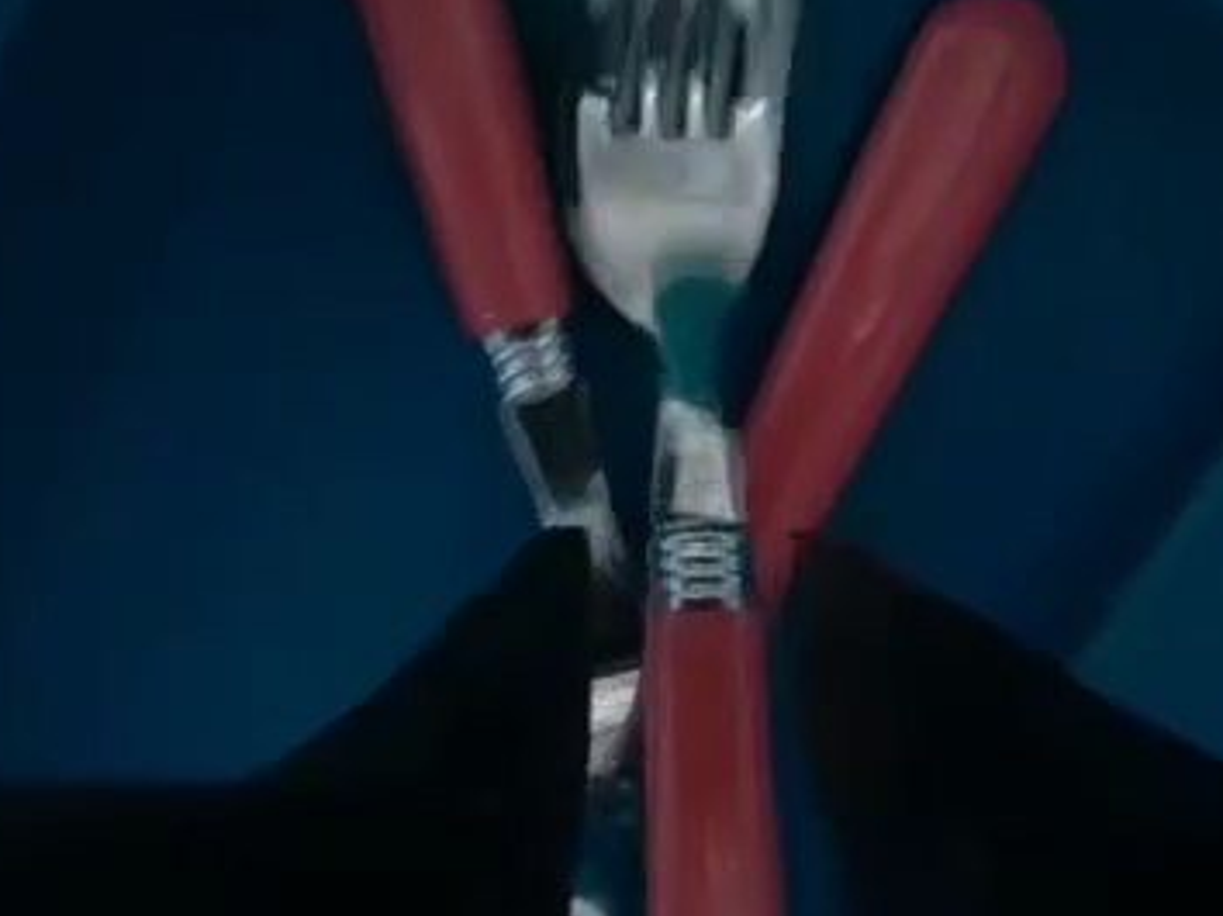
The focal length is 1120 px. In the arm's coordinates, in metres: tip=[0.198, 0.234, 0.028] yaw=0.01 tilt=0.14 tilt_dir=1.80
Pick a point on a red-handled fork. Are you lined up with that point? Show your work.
Red-handled fork: at (682, 388)
Where the gripper would land: (711, 516)
Error right in the image ≈ -0.003 m
Error up in the image ≈ 0.015 m
Image right, in the arm's axes = (cos(yaw), sin(yaw)) = (cos(0.01), sin(0.01)) = (1.000, 0.010)
Image up, in the arm's axes = (-sin(yaw), cos(yaw)) = (-0.010, 1.000)
Move = error right · image right + error up · image up = -0.003 · (1.000, 0.010) + 0.015 · (-0.010, 1.000) = (-0.003, 0.015) m
Target = tip + move = (0.198, 0.234) + (-0.003, 0.015) = (0.195, 0.249) m
Length of the move = √((-0.003)² + 0.015²) = 0.015 m
Lined up (within 0.02 m)? 0.015 < 0.02, so yes
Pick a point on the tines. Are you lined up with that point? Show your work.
Tines: at (665, 150)
Where the gripper would land: (711, 516)
Error right in the image ≈ -0.006 m
Error up in the image ≈ 0.043 m
Image right, in the arm's axes = (cos(yaw), sin(yaw)) = (cos(0.01), sin(0.01)) = (1.000, 0.010)
Image up, in the arm's axes = (-sin(yaw), cos(yaw)) = (-0.010, 1.000)
Move = error right · image right + error up · image up = -0.006 · (1.000, 0.010) + 0.043 · (-0.010, 1.000) = (-0.006, 0.043) m
Target = tip + move = (0.198, 0.234) + (-0.006, 0.043) = (0.192, 0.277) m
Length of the move = √((-0.006)² + 0.043²) = 0.043 m
Lined up (within 0.02 m)? 0.043 ≥ 0.02, so no
